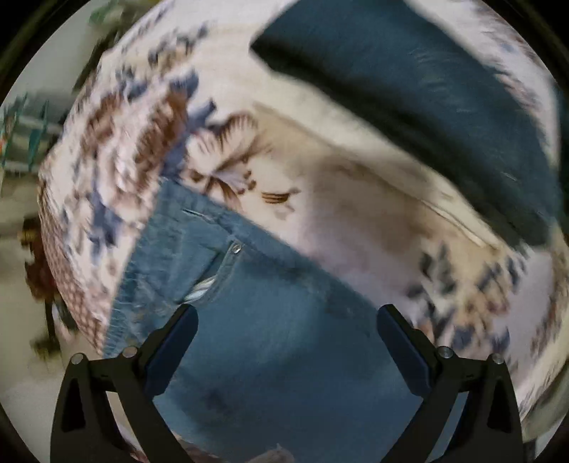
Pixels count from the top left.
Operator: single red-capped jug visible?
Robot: no
Operator: How far into the scene is point (352, 264), counting from the camera? Use centimetres. Roughly is fine.
Robot: 18cm
Operator: Is point (395, 177) nearer to the camera than point (123, 304), or the other way round?
Robot: point (395, 177)
